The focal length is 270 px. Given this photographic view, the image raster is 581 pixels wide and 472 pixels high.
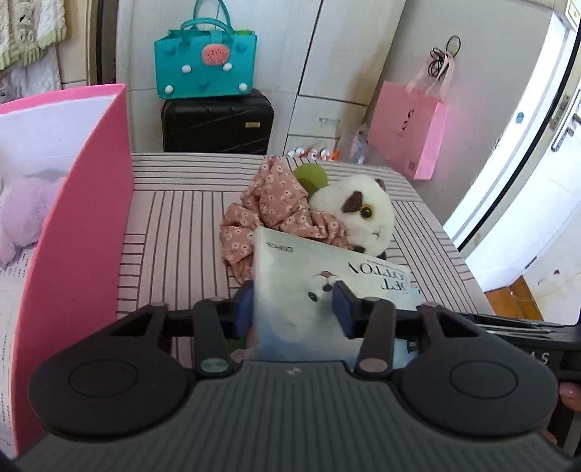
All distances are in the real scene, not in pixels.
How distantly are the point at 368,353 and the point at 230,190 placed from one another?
24.1 cm

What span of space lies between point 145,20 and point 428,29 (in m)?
1.00

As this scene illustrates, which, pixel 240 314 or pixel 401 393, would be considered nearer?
pixel 401 393

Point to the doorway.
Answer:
(537,203)

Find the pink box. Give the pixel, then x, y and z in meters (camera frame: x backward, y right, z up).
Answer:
(76, 232), at (-0.103, -0.107, -0.004)

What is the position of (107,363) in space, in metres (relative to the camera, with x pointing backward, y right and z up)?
(-0.050, -0.046, -0.035)

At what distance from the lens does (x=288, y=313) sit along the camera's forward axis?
139 millimetres

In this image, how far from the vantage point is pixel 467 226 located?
75.0 centimetres

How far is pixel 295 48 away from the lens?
845 mm

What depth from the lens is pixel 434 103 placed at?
2.156 ft

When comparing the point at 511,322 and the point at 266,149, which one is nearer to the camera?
the point at 511,322

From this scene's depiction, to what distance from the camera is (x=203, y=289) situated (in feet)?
0.64

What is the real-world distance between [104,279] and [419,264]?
0.29m

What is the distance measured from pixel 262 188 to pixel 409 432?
0.643 ft

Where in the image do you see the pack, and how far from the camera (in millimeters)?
[290,291], 150 millimeters

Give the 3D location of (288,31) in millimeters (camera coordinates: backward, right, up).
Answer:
(-789, -12, 683)

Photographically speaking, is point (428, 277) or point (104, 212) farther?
point (428, 277)

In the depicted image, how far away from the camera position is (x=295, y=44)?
0.83 m

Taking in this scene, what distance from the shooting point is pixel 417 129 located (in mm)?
744

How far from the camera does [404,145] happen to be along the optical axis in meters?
0.81
